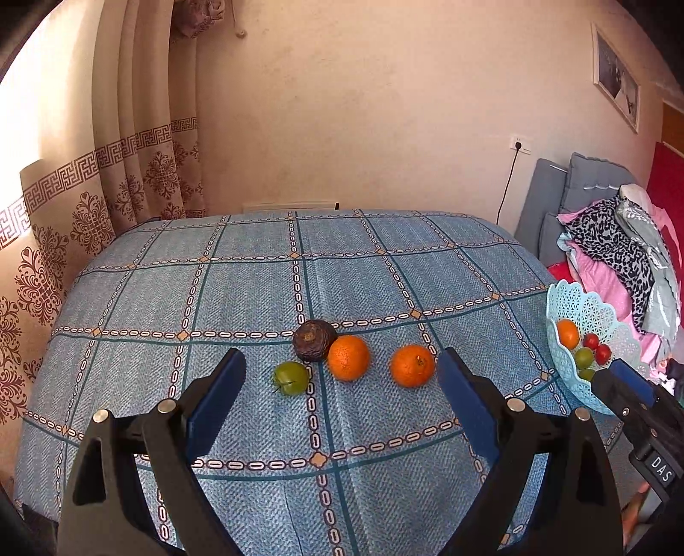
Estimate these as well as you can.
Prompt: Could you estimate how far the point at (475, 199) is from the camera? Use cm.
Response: roughly 121.5 centimeters

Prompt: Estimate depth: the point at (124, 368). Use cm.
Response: roughly 18.7 centimeters

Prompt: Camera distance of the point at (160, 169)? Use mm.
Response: roughly 562 millimeters

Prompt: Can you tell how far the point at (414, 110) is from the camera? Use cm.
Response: roughly 90.8 centimeters

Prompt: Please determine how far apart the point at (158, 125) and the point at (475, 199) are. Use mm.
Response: roughly 1407 millimeters

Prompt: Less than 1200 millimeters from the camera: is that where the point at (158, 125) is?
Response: yes

